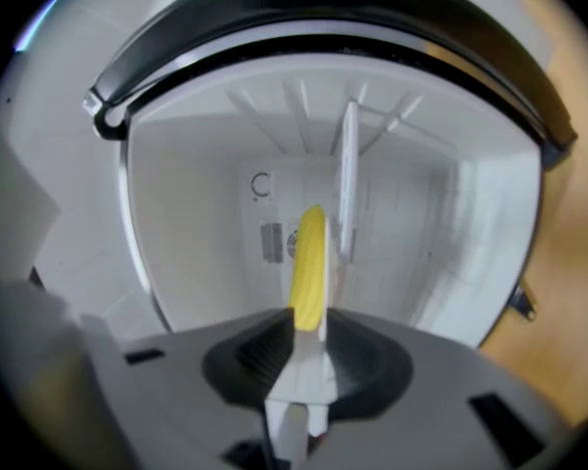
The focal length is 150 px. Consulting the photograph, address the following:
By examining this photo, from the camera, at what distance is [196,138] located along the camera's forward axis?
0.449 feet

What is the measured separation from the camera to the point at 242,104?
92mm

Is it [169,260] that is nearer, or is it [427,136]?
[427,136]

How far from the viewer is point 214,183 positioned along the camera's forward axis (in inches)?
8.58

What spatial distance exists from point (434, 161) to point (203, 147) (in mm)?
334

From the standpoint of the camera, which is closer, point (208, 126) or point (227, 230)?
point (208, 126)

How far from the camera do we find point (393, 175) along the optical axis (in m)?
0.239

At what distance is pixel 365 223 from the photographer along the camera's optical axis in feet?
0.897

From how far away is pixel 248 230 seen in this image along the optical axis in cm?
31.5

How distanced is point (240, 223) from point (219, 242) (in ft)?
0.244

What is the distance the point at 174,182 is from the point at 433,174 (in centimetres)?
41.0

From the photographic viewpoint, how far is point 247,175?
0.283 meters

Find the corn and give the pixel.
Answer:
(309, 267)

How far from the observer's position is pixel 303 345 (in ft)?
0.838

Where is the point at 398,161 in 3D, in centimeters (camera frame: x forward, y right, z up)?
(20.9, 17.7, 12.8)

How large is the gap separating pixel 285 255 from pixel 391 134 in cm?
27.4

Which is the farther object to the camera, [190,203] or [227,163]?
[227,163]

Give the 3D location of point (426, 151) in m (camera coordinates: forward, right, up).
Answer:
(0.138, 0.168, 0.109)
